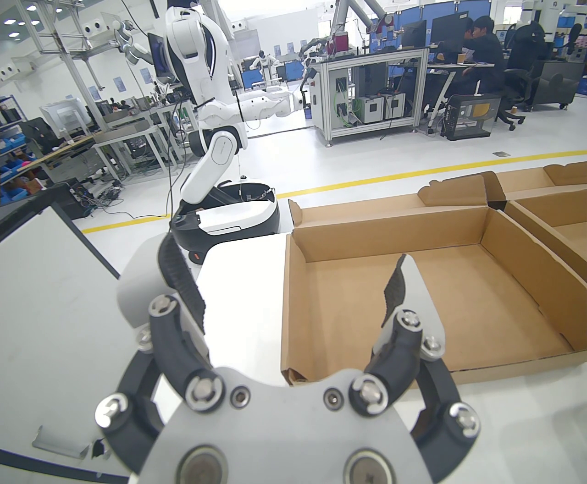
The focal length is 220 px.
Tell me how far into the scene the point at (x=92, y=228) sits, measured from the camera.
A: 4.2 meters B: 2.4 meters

B

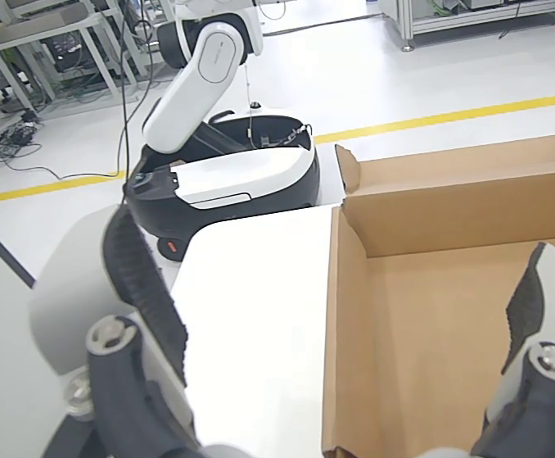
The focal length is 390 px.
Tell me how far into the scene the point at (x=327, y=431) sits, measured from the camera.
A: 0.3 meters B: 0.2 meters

B

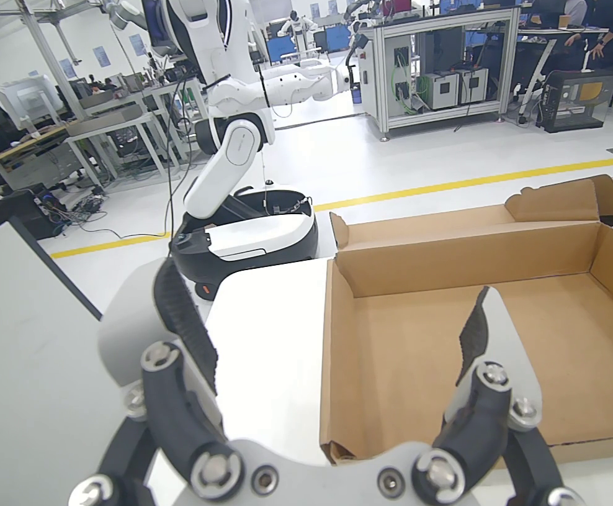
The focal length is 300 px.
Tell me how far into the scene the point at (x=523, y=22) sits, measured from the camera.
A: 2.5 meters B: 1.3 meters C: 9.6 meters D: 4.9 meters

A

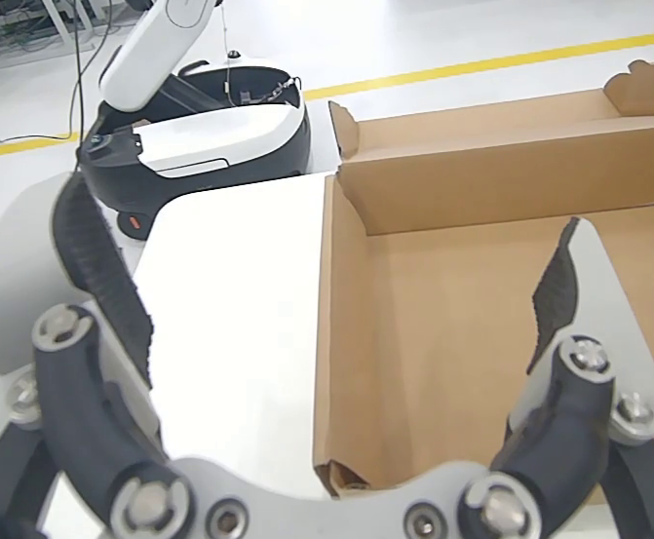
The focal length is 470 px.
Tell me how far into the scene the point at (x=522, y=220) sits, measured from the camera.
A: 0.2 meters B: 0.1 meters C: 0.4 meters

C

